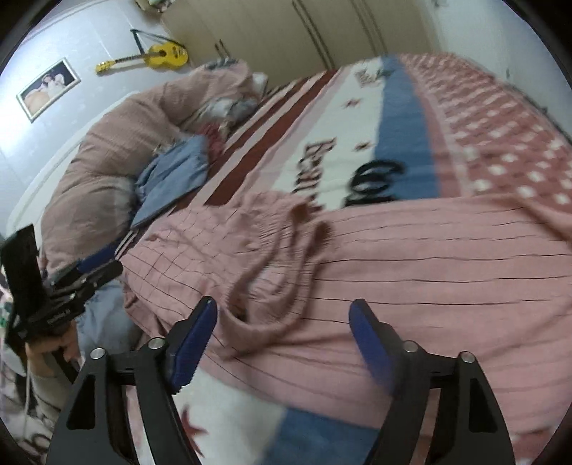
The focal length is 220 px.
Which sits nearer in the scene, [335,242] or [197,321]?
[197,321]

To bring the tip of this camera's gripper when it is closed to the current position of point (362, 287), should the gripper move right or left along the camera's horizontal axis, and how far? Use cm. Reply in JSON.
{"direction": "right", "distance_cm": 5.4}

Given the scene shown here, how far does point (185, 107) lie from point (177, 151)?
0.284 metres

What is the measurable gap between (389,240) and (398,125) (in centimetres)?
23.2

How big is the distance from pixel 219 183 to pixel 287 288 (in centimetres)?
32.6

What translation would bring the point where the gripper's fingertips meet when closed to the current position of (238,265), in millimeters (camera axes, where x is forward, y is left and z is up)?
(43, 35, 20)

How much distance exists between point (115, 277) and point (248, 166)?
30.3 cm

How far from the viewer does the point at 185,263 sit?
190mm

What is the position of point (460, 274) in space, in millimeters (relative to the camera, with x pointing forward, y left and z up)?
(107, -117, -20)

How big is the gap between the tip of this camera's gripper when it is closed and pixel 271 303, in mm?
18

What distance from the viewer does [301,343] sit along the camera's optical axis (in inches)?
5.28

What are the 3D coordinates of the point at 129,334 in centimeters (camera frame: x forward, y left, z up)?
(21.1, 18.9, -11.3)

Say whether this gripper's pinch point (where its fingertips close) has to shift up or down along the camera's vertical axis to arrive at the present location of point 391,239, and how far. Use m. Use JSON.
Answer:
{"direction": "up", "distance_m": 0.040}

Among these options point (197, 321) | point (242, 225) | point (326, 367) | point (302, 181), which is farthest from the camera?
point (302, 181)

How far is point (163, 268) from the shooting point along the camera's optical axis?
194mm

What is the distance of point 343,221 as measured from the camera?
7.42 inches

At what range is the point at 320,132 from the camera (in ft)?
1.174

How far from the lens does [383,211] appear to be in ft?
0.574

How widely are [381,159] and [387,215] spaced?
10.8 cm

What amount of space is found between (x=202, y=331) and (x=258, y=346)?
63 millimetres

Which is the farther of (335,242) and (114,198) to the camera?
(114,198)

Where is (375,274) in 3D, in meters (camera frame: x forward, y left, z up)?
(0.142, -0.065, -0.022)

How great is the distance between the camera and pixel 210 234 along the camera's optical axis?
0.207m

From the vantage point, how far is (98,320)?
0.820 ft

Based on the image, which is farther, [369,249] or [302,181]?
[302,181]

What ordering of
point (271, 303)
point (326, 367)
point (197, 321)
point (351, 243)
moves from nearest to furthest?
point (197, 321) → point (326, 367) → point (271, 303) → point (351, 243)

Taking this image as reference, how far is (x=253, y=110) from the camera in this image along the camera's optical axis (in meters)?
0.780
